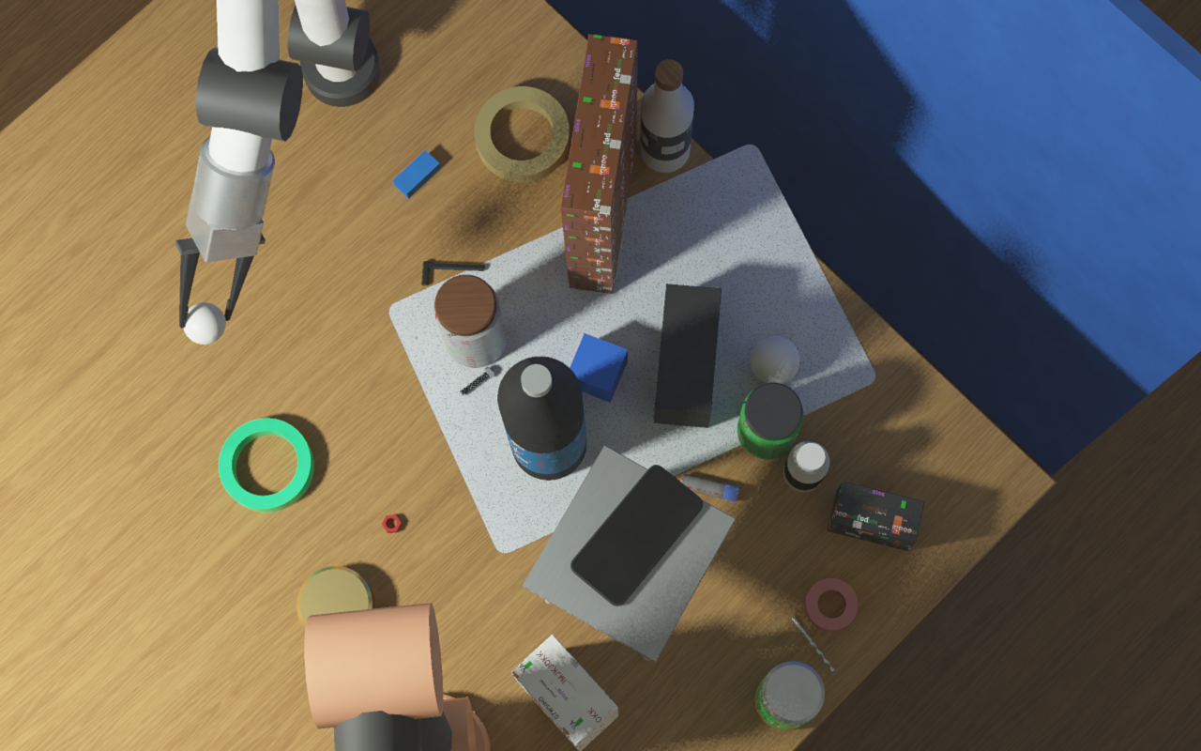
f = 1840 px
For a 10 centimetres opening, is the jar near (769, 421) narrow enough?
yes
Along the viewing direction, how far away is the jar near (769, 421) (cm)?
202 centimetres
i need the depth for the box near (600, 162)
Use cm.
190 centimetres
How wide does the phone measure (cm)?
7 centimetres
What's the span of the phone along its longest direction (cm)?
14 centimetres
Estimate how far from the lens the ball near (205, 323) is. Use cm.
185 centimetres
What is the distance between the camera and the phone (cm)?
192 centimetres
